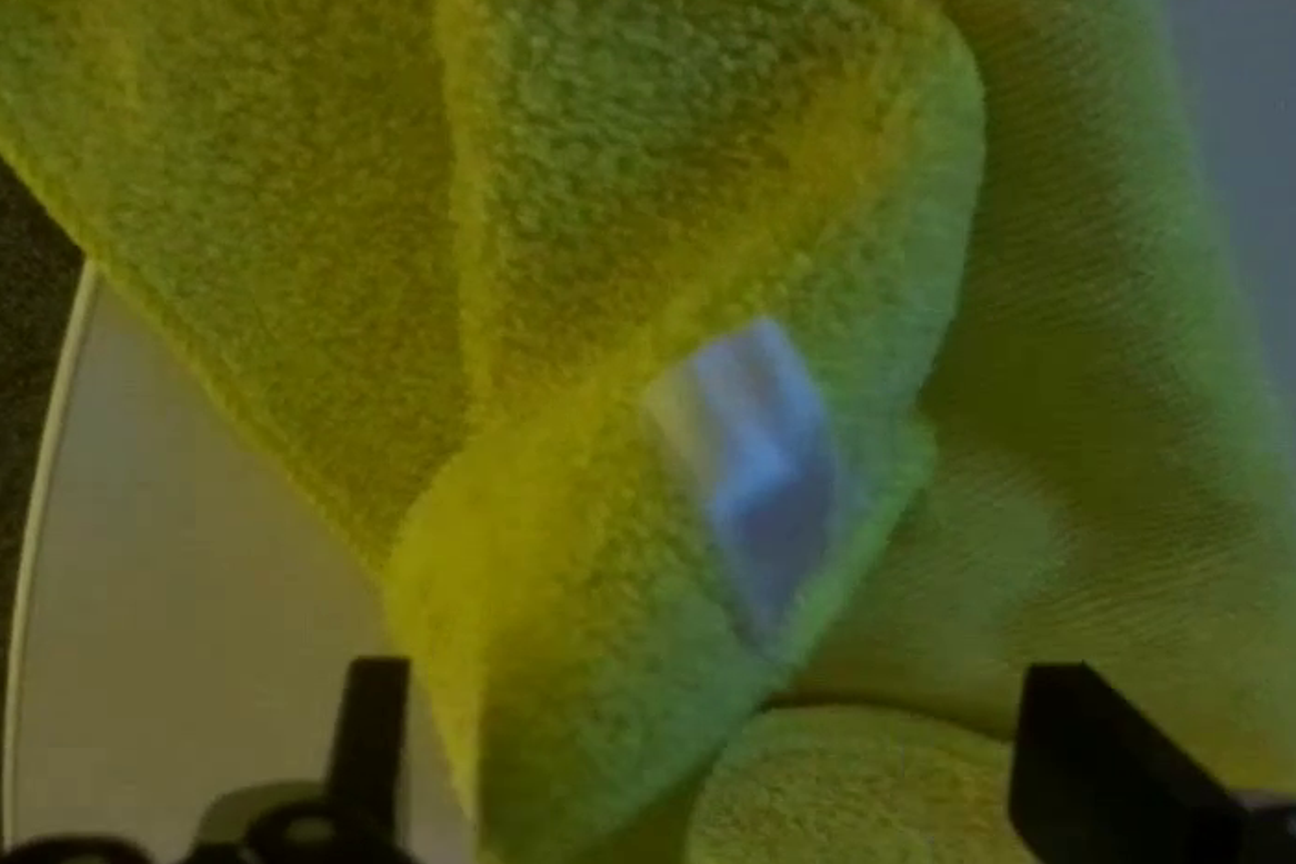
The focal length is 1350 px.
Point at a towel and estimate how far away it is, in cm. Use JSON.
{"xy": [685, 137], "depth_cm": 17.0}
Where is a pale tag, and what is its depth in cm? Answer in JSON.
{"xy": [757, 471], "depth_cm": 17.3}
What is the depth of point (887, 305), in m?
0.170
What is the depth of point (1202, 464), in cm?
20.5
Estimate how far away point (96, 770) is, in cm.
27.4
